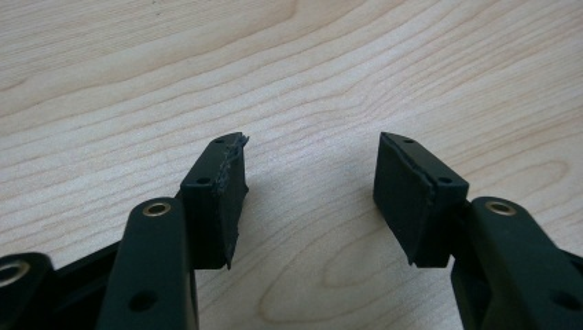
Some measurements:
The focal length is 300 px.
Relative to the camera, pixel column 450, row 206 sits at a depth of 3 in.
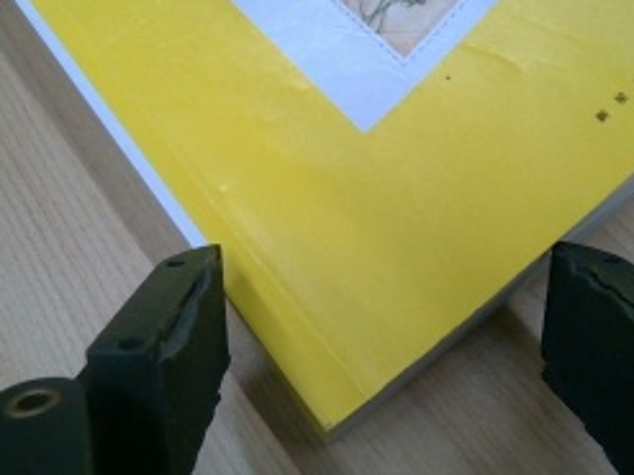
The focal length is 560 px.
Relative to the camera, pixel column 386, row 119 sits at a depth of 4 in.
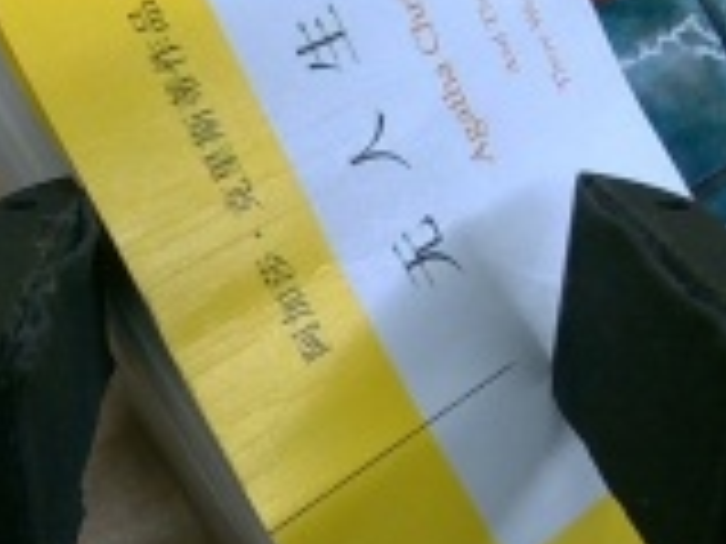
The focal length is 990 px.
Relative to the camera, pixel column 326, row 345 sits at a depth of 4 in.
